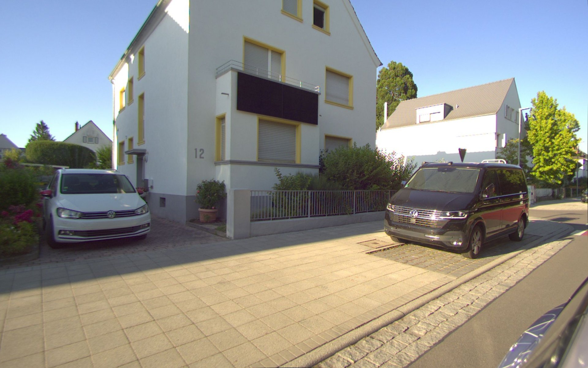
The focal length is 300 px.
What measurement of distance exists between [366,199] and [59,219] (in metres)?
8.57

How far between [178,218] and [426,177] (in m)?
7.54

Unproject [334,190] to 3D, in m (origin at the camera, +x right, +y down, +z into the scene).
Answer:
(1.41, 0.31, 9.57)

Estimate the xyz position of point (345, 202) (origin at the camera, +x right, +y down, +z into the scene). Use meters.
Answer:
(1.85, 0.70, 10.10)

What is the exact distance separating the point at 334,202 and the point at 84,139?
2351 inches

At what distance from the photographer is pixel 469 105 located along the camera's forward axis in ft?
101

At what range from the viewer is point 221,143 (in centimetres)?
1013

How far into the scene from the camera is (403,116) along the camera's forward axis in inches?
1423

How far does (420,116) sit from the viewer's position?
33231 mm

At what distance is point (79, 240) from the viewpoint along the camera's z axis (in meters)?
5.77

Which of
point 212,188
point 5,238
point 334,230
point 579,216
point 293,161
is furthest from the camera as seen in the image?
point 579,216

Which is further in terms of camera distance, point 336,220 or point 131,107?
point 131,107

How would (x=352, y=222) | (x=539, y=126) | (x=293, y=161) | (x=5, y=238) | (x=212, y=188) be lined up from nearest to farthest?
(x=5, y=238) < (x=212, y=188) < (x=352, y=222) < (x=293, y=161) < (x=539, y=126)

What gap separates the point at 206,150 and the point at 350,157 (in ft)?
16.2

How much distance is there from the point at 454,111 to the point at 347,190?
26.9 m

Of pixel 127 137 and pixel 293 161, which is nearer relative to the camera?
pixel 293 161

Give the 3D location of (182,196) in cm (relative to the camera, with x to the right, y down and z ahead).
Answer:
(-346, 49, 971)

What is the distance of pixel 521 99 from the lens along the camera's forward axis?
31.7 m

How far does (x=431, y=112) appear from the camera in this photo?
32442 millimetres

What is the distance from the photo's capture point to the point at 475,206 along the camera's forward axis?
19.3 ft

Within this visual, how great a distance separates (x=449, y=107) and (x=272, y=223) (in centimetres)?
3074

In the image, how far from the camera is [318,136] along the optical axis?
11730 millimetres

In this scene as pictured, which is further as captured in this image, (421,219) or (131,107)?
(131,107)
